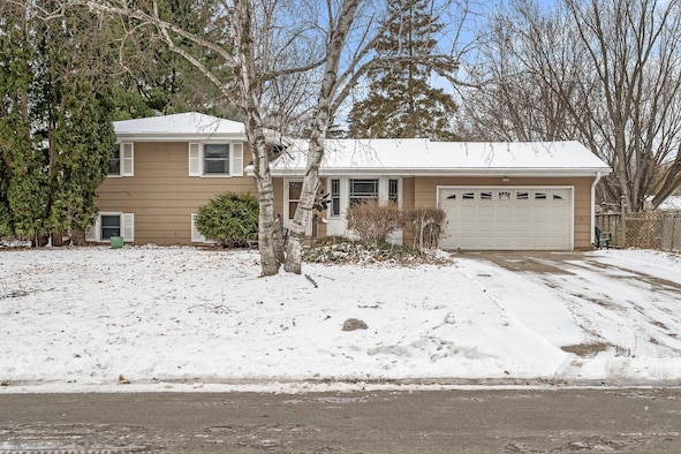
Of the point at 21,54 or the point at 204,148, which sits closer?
the point at 21,54

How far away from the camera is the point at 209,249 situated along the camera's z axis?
1758 centimetres

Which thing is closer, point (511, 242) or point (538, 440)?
point (538, 440)

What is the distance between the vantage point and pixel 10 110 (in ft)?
54.9

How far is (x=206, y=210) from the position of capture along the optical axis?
17.3 meters

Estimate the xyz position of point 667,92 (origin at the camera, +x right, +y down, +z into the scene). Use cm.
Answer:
(1358, -557, 2436)

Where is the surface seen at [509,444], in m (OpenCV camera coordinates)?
(1.16, 1.49, 3.99)

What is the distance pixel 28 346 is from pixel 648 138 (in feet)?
81.8

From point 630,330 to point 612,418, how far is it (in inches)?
134

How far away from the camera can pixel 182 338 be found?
6.90 metres

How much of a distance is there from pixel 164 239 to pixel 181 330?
12.8 metres

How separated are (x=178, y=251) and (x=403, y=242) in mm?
6652

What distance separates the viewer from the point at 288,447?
3.91 m

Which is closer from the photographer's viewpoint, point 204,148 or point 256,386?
point 256,386

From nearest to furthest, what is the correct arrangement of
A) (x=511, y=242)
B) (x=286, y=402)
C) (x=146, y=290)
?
(x=286, y=402), (x=146, y=290), (x=511, y=242)

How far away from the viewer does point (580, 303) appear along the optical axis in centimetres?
909

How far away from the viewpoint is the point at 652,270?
42.9 feet

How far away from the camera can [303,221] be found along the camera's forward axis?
34.5ft

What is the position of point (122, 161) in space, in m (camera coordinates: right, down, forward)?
(-7.28, -2.18, 19.32)

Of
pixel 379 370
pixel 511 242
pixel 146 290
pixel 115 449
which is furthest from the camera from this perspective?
pixel 511 242

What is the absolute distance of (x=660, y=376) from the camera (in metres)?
5.72

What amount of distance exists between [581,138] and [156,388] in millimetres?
26103

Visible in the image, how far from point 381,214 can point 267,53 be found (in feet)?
16.7
